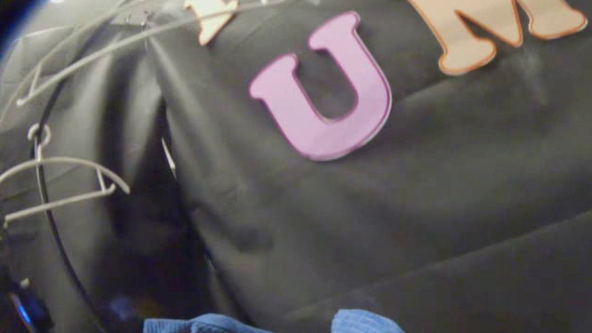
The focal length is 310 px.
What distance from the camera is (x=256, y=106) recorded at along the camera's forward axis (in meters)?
0.69

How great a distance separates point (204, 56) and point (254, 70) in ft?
0.71

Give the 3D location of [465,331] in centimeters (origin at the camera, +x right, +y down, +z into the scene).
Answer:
(32.9, 39.1, 45.2)

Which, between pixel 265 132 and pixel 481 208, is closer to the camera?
pixel 481 208

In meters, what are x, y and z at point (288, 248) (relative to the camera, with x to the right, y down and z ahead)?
(-0.023, 0.203, 0.644)

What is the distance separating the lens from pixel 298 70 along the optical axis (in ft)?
2.08

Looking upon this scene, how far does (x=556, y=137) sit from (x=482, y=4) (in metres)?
0.33

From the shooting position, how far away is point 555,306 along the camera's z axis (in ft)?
1.17

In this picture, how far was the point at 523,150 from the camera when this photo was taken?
406 mm

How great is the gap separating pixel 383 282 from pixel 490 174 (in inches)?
12.78

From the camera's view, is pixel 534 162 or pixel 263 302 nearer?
pixel 534 162

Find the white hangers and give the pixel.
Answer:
(55, 182)

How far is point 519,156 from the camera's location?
1.348 ft

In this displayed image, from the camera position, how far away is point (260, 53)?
0.68 m

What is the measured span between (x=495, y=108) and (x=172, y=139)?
2.590ft

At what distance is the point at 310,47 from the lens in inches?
24.10

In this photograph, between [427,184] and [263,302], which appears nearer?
[427,184]

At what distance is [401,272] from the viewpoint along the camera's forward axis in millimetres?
520
